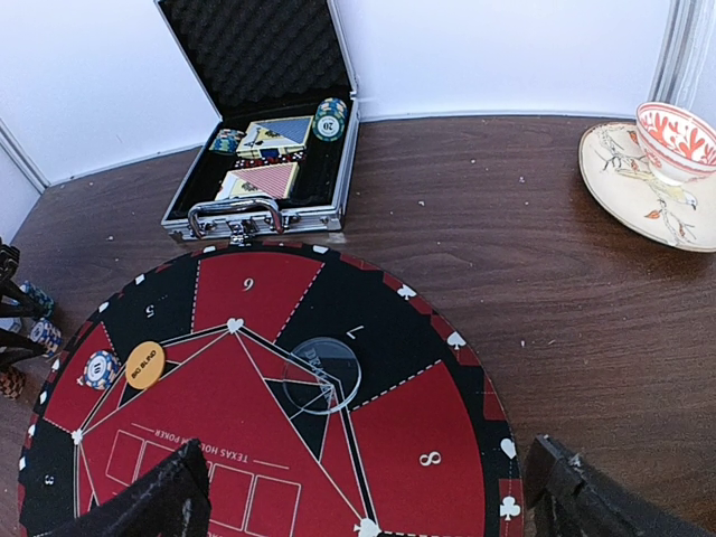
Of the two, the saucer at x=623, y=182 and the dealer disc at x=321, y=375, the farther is the saucer.
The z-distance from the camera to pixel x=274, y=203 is 13.3 inches.
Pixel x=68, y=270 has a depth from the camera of 16.7 inches.
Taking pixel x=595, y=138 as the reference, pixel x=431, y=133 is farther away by 3.1 inches.
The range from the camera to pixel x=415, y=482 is 8.8 inches.
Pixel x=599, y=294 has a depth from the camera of 11.0 inches.
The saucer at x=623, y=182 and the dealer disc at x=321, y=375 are 14.1 inches apart.
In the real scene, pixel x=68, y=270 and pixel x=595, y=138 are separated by 27.7 inches, point to point.
